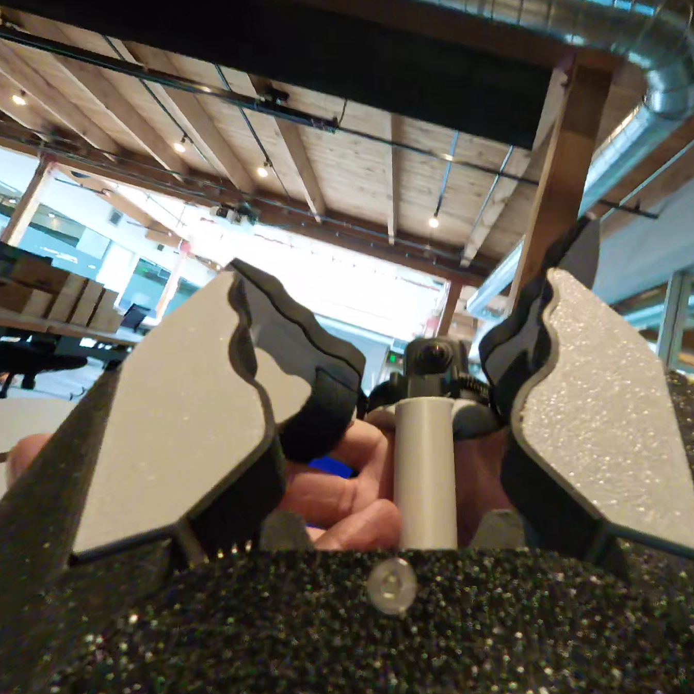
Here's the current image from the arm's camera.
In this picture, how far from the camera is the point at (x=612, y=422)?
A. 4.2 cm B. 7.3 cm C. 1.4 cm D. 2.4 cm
B. 7.3 cm
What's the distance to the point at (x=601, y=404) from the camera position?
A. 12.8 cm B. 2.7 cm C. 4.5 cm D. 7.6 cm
D. 7.6 cm
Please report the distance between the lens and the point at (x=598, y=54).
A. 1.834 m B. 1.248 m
A. 1.834 m
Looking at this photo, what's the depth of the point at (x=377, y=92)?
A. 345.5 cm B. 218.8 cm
B. 218.8 cm
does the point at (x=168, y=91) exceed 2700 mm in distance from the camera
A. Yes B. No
A. Yes
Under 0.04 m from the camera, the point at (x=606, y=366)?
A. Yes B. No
B. No
